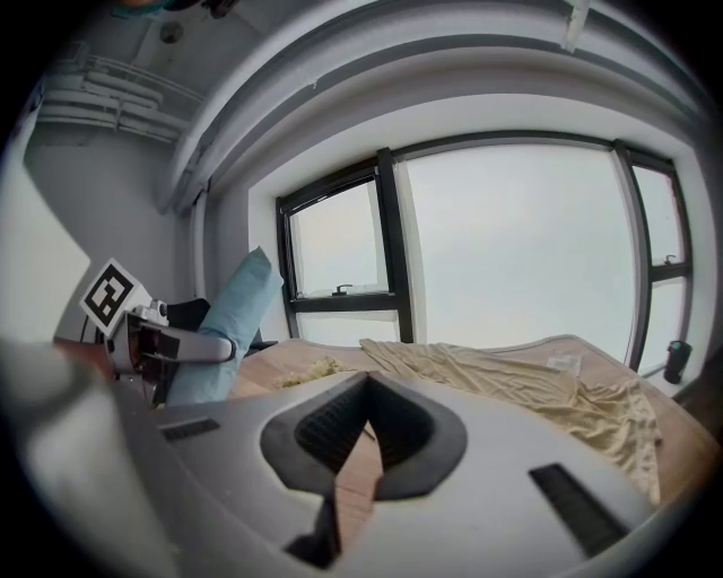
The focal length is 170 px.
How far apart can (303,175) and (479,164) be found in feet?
3.620

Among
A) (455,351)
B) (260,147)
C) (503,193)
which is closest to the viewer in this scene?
(455,351)

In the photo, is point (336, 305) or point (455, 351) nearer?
point (455, 351)

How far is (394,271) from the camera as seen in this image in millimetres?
904

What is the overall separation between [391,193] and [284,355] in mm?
985

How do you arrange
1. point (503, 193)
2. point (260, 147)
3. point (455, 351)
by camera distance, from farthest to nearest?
1. point (260, 147)
2. point (503, 193)
3. point (455, 351)

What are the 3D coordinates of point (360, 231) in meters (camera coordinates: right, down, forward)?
(-0.036, -0.348, 1.066)

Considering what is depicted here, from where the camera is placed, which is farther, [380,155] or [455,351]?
[380,155]

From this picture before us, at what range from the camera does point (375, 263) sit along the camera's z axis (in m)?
1.053

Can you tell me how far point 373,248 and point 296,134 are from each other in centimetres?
86.7

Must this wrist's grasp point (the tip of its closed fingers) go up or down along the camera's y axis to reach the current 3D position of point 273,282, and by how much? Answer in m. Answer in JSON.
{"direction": "up", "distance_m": 0.057}

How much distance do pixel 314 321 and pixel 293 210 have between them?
2.880ft

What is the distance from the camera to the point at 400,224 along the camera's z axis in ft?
2.845

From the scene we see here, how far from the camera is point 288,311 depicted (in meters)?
1.251

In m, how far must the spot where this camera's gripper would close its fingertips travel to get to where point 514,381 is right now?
0.468

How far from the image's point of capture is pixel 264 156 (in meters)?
0.911

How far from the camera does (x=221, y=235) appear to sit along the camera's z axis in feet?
3.935

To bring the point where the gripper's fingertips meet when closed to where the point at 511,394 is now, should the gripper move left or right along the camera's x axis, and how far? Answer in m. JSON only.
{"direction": "right", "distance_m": 0.331}

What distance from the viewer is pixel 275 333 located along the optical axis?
1.125 metres

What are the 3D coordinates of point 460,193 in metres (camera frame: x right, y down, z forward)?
(0.517, -0.510, 0.804)

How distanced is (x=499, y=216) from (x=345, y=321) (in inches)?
44.59

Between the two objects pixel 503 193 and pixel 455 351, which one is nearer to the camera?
pixel 455 351

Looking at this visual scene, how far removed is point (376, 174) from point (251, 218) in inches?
35.43

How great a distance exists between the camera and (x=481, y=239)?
78.8 cm

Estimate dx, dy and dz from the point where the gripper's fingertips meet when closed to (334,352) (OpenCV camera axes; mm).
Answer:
(-128, 234, 591)

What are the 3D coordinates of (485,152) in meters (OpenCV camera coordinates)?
(0.680, -0.765, 0.709)

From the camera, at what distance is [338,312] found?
3.733 feet
